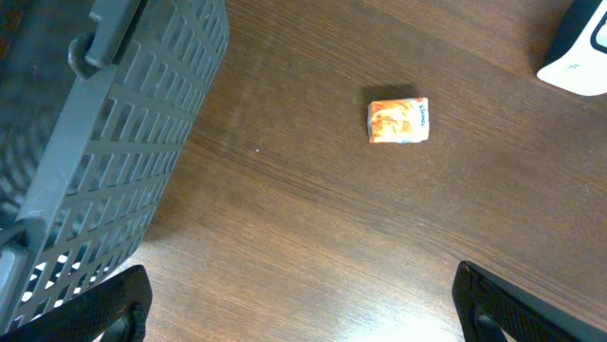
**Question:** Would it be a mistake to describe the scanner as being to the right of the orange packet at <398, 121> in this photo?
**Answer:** no

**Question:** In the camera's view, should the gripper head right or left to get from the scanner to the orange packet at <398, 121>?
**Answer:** left

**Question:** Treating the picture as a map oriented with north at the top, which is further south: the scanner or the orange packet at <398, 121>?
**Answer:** the orange packet

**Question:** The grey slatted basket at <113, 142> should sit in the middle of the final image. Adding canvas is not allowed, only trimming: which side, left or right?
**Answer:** right

